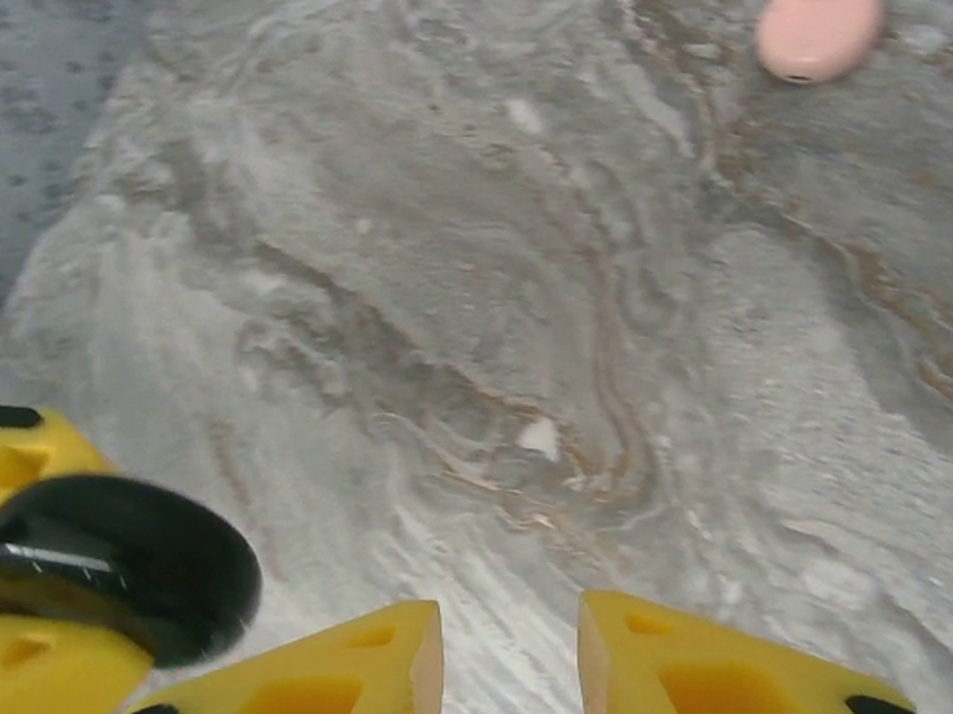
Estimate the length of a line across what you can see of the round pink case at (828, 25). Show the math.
Actual size ≈ 4.9 cm
Opposite edges: (757, 25), (880, 25)
Size in pixels = 880 - 757 = 123 px
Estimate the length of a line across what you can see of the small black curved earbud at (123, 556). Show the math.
Actual size ≈ 2.6 cm
Opposite edges: (100, 623), (148, 485)
Size in pixels = √((148 - 100)² + (623 - 485)²) = 146 px
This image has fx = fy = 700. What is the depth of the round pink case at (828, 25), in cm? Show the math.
Depth = focal length × actual size / size in pixels = 700 × 4.9 / 123 = 27.9 cm
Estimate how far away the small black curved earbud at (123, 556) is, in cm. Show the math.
Depth = focal length × actual size / size in pixels = 700 × 2.6 / 146 = 12.5 cm
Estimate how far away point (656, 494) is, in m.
0.289
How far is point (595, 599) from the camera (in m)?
0.088
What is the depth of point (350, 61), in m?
0.460
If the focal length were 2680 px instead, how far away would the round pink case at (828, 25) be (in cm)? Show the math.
Depth = focal length × actual size / size in pixels = 2680 × 4.9 / 123 = 106.8 cm
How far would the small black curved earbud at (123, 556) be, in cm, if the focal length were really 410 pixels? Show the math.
Depth = focal length × actual size / size in pixels = 410 × 2.6 / 146 = 7.3 cm
